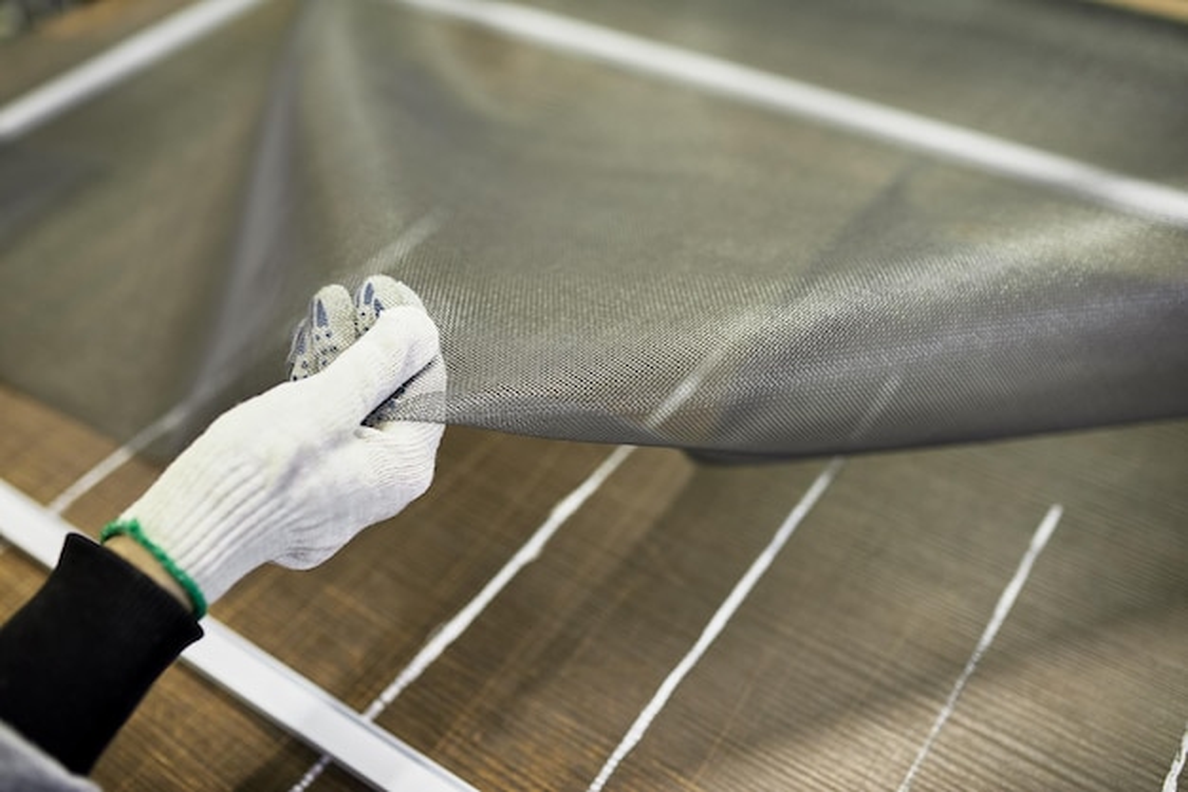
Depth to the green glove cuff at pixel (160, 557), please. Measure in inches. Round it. 35 inches
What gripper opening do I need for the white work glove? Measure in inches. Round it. 4 inches
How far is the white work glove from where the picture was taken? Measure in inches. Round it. 36 inches
